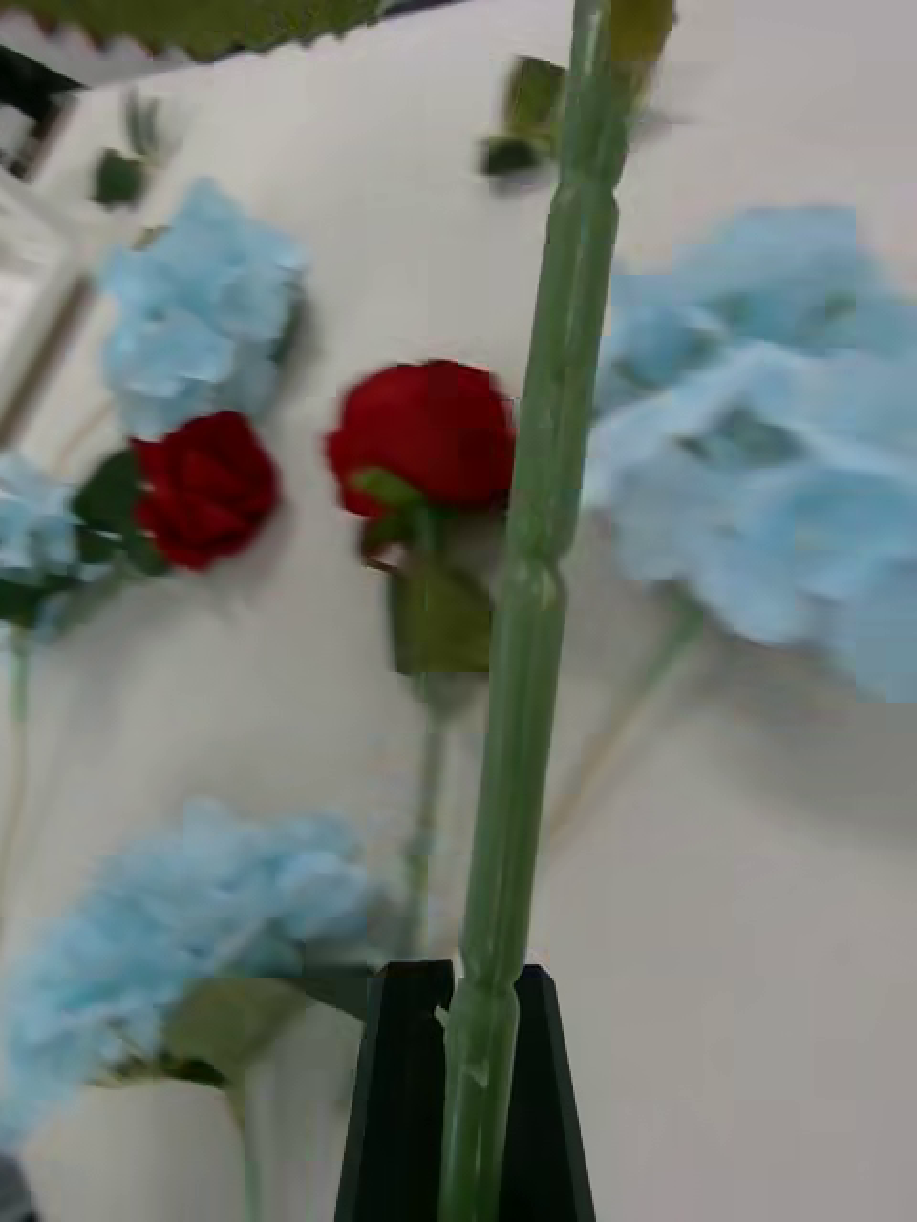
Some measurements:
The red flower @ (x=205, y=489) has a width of 3.1 in.
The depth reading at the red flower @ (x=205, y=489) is 15.5 in.
